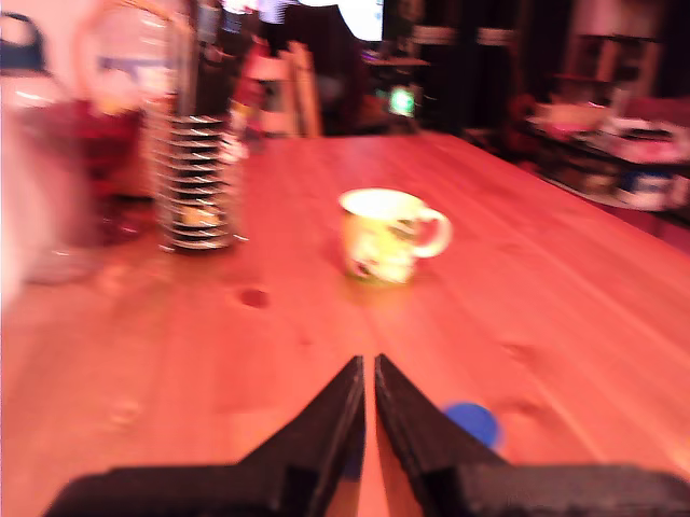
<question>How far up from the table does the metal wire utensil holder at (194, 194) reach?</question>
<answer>I'd say 13.3 centimetres.</answer>
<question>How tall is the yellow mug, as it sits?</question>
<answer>It stands 6.3 centimetres high.</answer>
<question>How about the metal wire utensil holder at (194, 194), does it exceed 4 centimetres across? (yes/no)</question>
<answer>Yes</answer>
